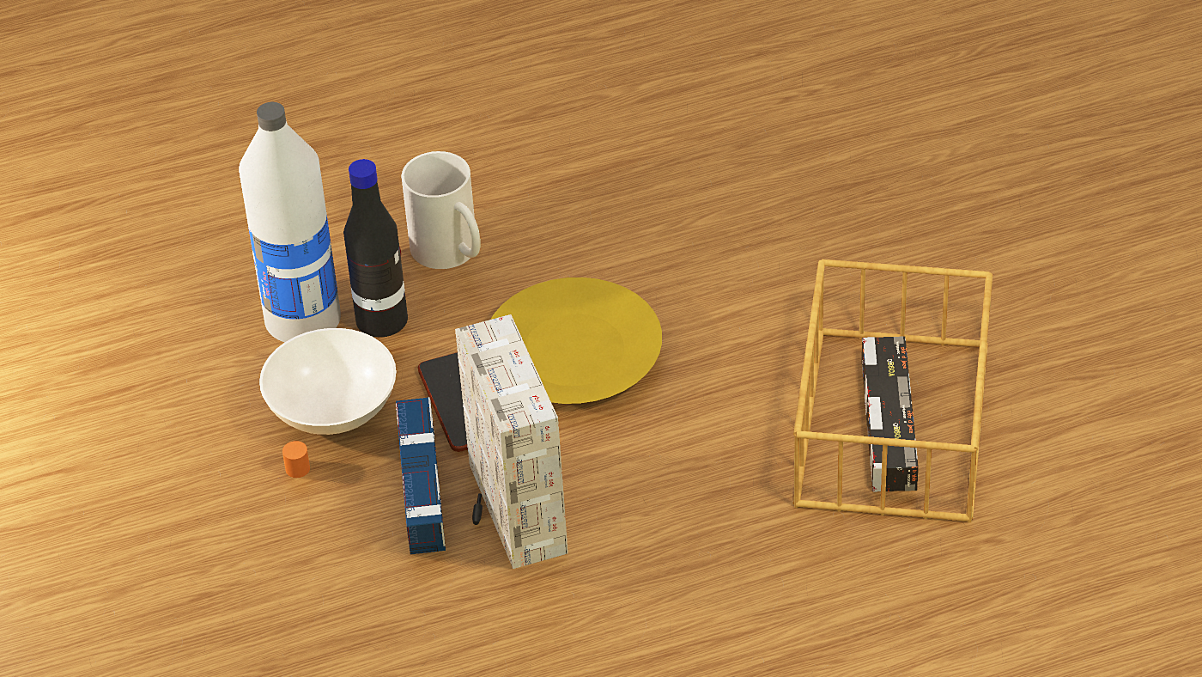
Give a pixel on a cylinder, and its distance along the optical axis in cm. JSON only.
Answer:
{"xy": [296, 459], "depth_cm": 322.1}

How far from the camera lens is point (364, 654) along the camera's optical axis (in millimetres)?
3064

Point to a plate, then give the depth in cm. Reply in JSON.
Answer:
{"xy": [585, 336], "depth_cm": 337.3}

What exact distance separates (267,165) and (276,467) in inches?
13.01

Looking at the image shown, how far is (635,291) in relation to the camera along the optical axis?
342.7 cm

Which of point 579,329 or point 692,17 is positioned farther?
point 692,17

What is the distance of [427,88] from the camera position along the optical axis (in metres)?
3.698

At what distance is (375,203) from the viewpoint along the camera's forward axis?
3.271 metres

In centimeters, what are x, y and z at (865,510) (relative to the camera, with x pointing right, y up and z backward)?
(28.1, -18.3, -316.7)

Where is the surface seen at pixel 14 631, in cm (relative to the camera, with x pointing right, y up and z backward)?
(-61.2, -30.6, -310.4)

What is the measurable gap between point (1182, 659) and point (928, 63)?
3.178 feet

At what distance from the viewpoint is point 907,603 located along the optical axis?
3.082m

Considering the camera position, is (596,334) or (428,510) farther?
(596,334)

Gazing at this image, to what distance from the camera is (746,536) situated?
315.6cm

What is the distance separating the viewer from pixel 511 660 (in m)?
3.050

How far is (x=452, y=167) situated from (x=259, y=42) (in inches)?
17.84

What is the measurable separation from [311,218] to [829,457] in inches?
24.61

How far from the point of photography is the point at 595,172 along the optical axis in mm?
3576

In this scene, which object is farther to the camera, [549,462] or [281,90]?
[281,90]
